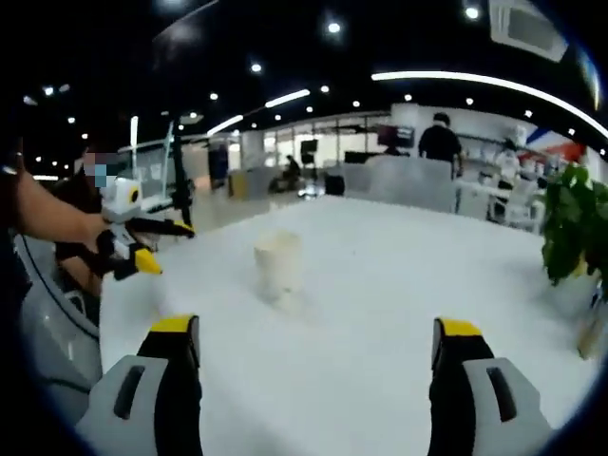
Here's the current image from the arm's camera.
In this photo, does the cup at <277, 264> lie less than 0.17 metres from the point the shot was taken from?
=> No
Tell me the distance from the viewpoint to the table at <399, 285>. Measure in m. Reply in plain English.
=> The table at <399, 285> sits about 0.354 metres away.
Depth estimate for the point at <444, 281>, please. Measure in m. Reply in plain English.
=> It's roughly 0.346 metres from the lens.
